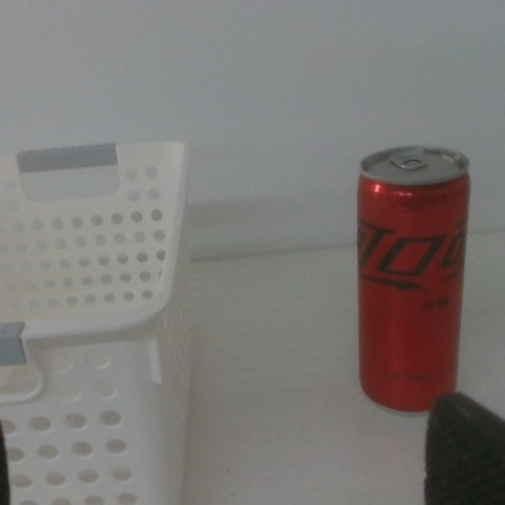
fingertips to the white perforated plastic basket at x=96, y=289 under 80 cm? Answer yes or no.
yes
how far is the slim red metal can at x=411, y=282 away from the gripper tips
10.1 in
